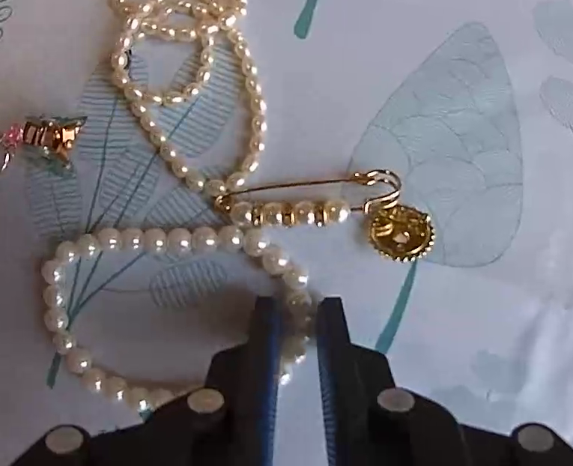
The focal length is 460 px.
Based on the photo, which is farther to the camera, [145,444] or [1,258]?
[1,258]

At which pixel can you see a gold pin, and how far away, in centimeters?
[333, 205], 13.2 centimeters

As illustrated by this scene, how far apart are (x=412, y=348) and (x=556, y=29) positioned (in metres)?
0.13

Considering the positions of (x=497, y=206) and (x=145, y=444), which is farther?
(x=497, y=206)

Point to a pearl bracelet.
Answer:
(146, 276)

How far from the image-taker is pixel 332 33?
0.14m

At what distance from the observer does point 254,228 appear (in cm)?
13.4

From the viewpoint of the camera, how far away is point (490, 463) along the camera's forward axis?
6.8cm

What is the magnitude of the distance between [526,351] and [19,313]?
16.7 centimetres

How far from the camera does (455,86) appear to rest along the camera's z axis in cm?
14.1

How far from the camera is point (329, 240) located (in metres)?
0.14

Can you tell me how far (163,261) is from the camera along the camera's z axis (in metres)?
0.13

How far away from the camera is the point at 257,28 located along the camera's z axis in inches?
5.57

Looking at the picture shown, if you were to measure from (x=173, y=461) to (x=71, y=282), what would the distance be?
8.5 centimetres

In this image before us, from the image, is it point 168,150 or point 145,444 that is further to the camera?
point 168,150

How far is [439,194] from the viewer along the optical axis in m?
0.14

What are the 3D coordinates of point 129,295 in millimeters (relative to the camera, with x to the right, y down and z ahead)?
(-47, 20, 133)

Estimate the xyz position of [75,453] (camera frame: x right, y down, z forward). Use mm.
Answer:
(-37, 39, 67)

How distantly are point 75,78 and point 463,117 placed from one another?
132 mm
